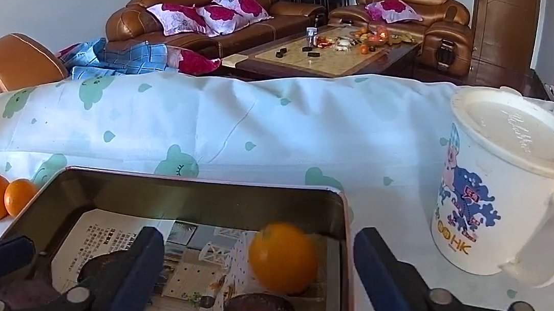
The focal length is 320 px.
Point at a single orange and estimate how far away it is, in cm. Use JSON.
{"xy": [283, 258], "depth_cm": 15.2}
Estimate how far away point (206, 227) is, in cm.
21.3
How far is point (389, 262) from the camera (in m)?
0.086
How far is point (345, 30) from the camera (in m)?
2.066
